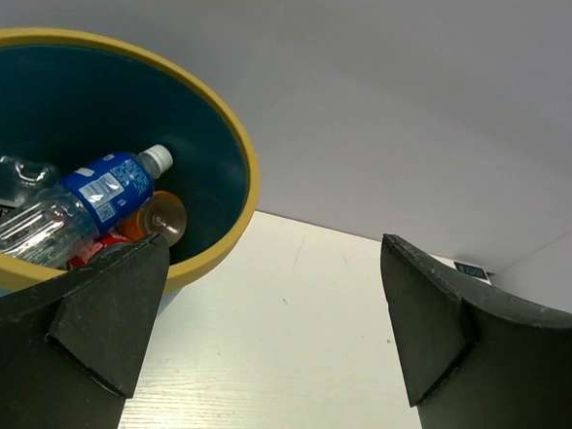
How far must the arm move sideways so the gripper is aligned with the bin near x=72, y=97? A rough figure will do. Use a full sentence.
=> The lateral shift required before the jaws line up with the bin near x=72, y=97 is 20 centimeters left.
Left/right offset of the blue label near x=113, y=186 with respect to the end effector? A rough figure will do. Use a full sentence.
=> The left/right displacement of the blue label near x=113, y=186 relative to the tool tip is 15 centimeters left.
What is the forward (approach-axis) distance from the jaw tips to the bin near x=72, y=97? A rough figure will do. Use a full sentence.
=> The along-axis distance from the fingertips to the bin near x=72, y=97 works out to 22 centimeters.
